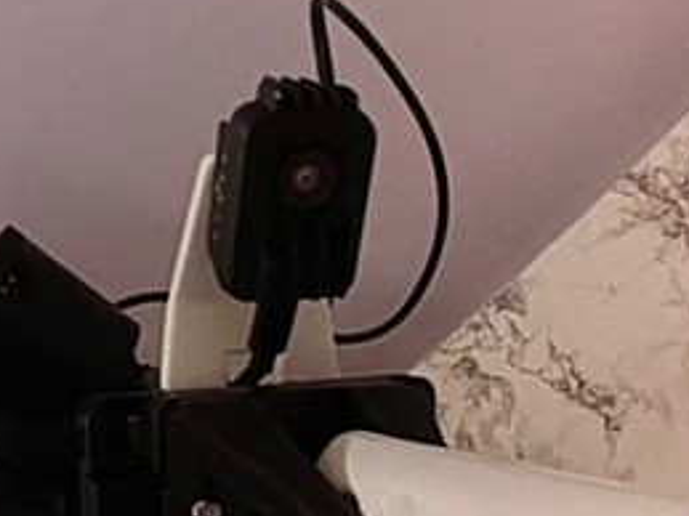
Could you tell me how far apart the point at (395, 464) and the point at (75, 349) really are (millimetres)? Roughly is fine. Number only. 152
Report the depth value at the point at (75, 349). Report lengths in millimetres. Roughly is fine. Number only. 295
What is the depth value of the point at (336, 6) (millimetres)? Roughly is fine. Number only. 611
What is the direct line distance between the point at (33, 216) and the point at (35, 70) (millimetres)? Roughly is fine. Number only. 105
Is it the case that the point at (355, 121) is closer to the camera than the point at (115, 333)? yep
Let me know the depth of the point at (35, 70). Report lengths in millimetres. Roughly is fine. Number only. 587
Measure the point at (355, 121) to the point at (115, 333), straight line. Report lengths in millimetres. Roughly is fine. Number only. 127
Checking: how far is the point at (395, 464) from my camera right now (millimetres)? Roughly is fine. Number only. 181
